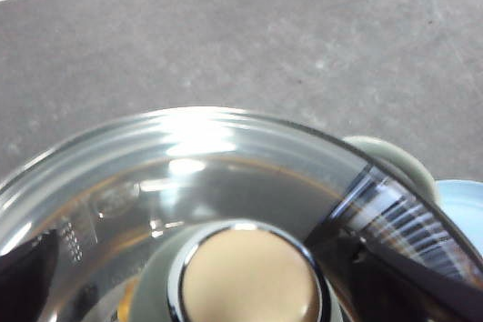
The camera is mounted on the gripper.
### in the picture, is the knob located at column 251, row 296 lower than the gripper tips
Yes.

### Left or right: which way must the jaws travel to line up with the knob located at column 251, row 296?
Compared with the jaws, the knob located at column 251, row 296 is off to the right.

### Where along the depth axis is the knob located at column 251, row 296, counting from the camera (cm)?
The image puts the knob located at column 251, row 296 at a depth of 11.9 cm.

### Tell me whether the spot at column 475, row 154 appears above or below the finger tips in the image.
The spot at column 475, row 154 appears above the finger tips in the image.

